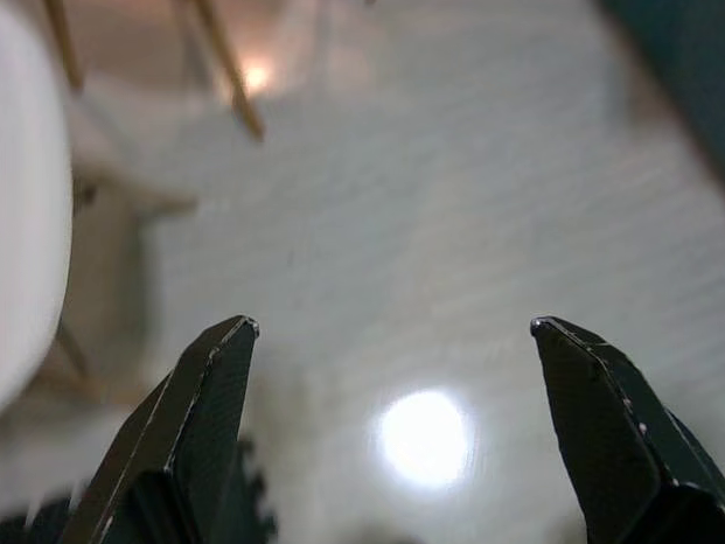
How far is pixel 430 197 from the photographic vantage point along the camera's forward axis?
795 mm

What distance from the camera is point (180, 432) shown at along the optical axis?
0.232ft

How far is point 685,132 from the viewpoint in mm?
808

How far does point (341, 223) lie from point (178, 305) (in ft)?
1.00

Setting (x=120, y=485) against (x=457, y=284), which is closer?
(x=120, y=485)

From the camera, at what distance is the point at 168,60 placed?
877mm

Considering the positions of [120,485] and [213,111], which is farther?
[213,111]

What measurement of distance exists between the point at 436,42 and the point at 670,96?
1.376 feet

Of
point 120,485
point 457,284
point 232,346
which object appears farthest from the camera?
point 457,284

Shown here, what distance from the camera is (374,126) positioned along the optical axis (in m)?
0.82

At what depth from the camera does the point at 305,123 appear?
2.732ft

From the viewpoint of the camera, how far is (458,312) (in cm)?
74.8

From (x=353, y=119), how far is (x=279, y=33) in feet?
0.74

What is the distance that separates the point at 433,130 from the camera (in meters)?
0.82

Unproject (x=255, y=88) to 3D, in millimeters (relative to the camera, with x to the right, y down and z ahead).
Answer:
(-194, -332, 857)

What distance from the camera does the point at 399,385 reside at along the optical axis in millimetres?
740

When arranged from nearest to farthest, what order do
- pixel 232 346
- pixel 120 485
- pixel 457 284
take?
pixel 120 485 < pixel 232 346 < pixel 457 284

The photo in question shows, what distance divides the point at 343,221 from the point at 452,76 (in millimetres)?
327

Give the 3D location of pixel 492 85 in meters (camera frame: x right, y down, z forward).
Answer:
(0.227, -0.327, 0.829)

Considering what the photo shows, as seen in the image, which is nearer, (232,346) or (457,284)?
(232,346)

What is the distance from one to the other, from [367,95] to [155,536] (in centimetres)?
84.8

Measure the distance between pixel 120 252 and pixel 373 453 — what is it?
1.767 feet

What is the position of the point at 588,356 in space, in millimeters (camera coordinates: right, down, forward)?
(42, 16, 87)
